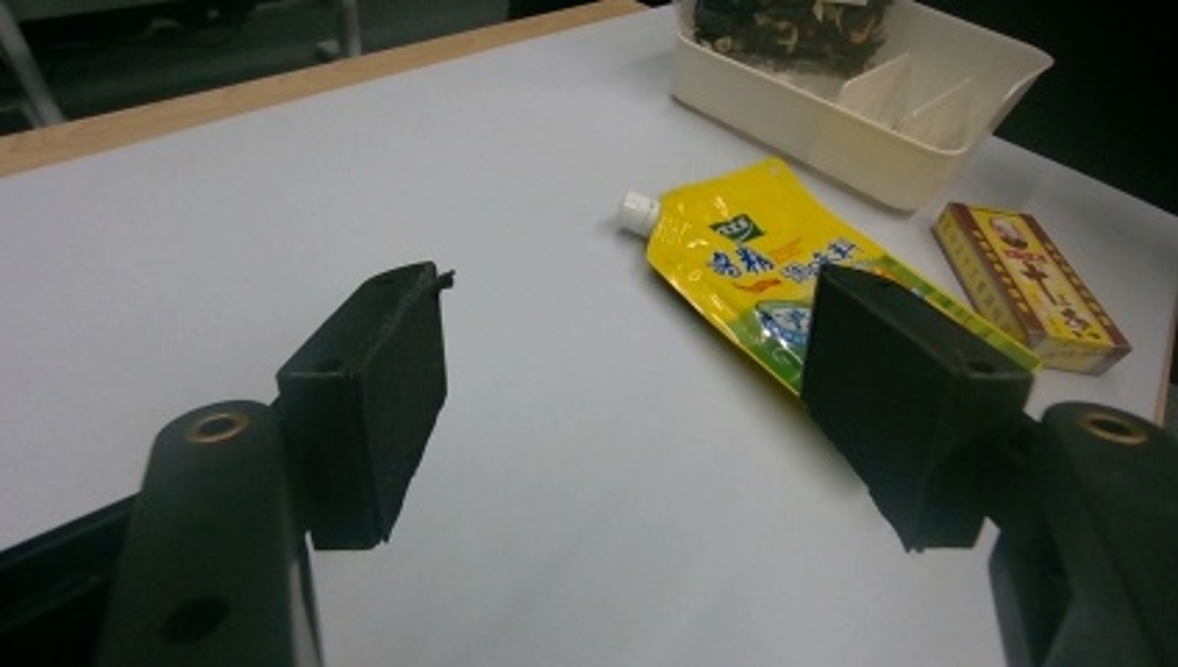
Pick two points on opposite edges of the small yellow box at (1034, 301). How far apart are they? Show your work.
True span ≈ 12.9 cm
Edges: (959, 203), (1089, 373)
Apparent span = sqrt((1089 - 959)^2 + (373 - 203)^2) = 214 px
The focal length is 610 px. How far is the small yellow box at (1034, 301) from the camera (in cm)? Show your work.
Depth = focal length * true span / apparent span = 610 * 12.9 / 214 = 36.8 cm
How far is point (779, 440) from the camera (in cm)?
26.5
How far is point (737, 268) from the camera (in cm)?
33.1
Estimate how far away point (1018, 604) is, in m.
0.068
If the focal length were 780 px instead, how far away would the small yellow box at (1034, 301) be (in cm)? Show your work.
Depth = focal length * true span / apparent span = 780 * 12.9 / 214 = 47.0 cm
